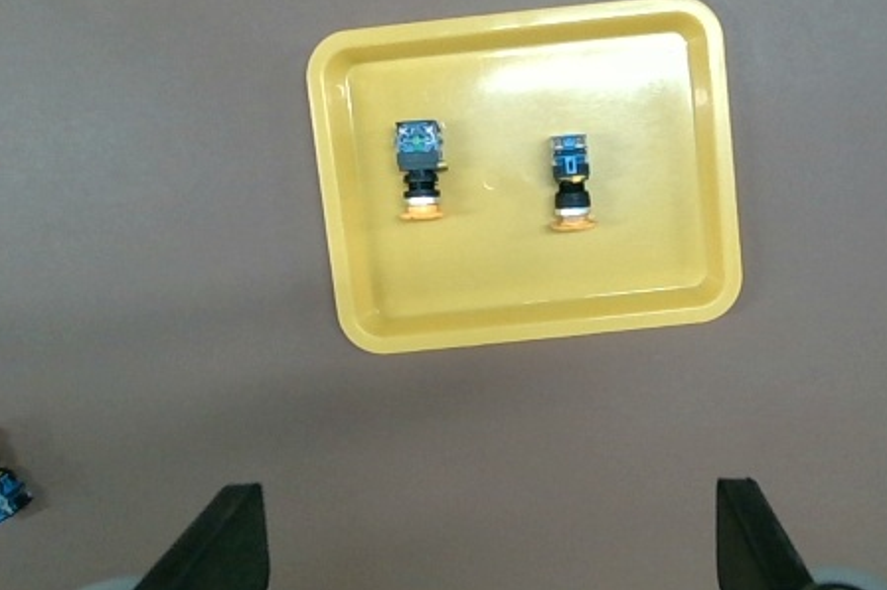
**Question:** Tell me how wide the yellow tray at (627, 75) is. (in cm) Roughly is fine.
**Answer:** 33

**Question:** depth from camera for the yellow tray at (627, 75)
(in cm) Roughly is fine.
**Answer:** 63

